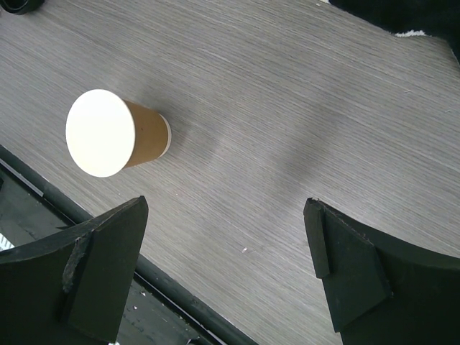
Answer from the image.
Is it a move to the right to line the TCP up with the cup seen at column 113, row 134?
No.
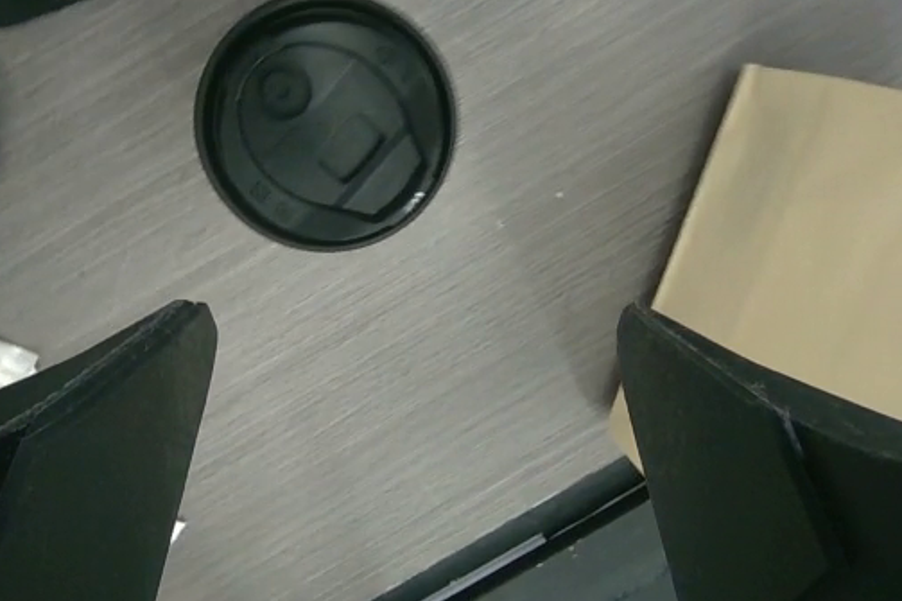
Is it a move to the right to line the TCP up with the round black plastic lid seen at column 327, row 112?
No.
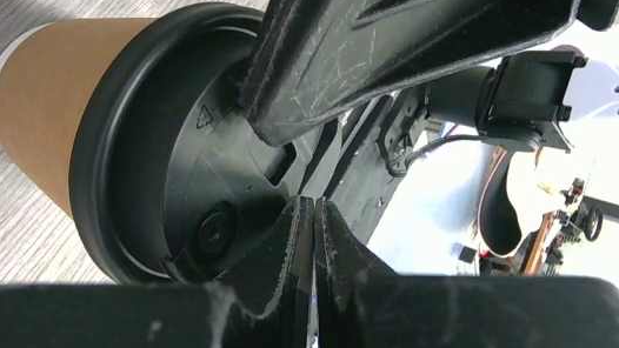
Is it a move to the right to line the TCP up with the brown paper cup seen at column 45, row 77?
No.
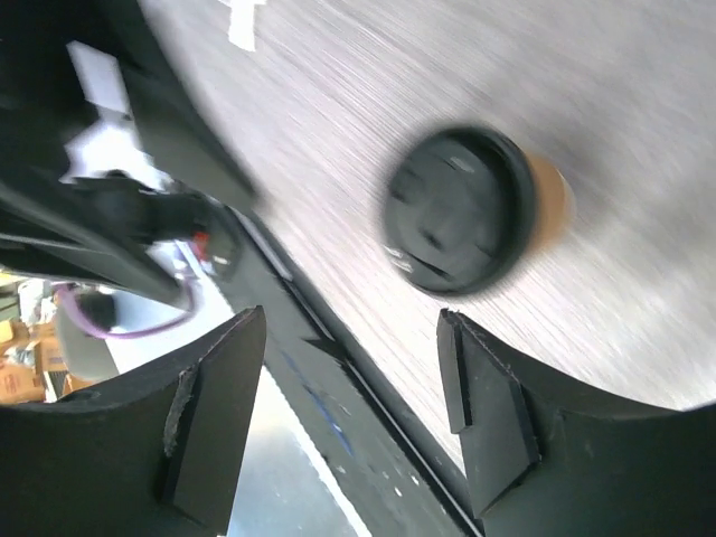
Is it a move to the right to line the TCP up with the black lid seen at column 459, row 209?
Yes.
